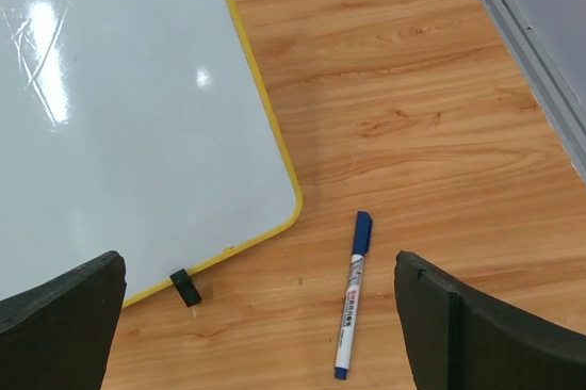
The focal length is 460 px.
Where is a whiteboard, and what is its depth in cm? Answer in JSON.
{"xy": [53, 128], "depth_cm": 30.1}
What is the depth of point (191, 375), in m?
0.35
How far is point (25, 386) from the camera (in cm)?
9.0
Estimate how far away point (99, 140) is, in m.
0.31
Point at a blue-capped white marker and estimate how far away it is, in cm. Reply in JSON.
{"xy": [364, 221], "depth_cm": 39.4}
